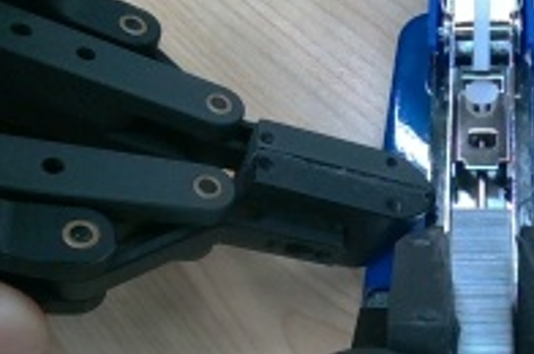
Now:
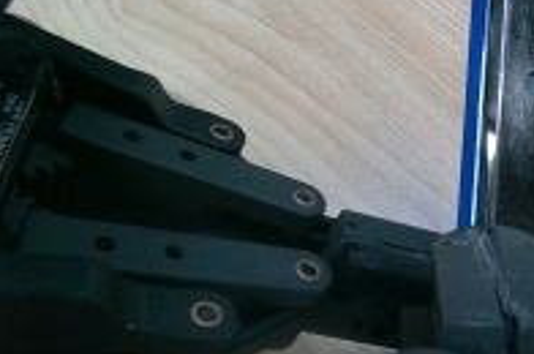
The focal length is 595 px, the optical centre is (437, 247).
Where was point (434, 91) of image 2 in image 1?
out of view
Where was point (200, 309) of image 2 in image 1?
on the gripper
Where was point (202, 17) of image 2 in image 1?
out of view
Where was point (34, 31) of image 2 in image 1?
out of view
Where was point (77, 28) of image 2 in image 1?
out of view
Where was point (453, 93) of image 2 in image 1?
out of view
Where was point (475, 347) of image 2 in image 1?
on the gripper
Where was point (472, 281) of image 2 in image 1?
on the gripper
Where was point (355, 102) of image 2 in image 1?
out of view
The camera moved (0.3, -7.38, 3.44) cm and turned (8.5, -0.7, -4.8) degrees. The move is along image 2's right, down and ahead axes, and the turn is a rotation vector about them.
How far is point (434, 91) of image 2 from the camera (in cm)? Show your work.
Same point in image 1: out of view, so can't triangulate
Depth by eye ≈ 20.3 cm
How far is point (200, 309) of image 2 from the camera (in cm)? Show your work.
Same point in image 1: it moves with the camera, so can't triangulate
Depth by eye ≈ 7.7 cm
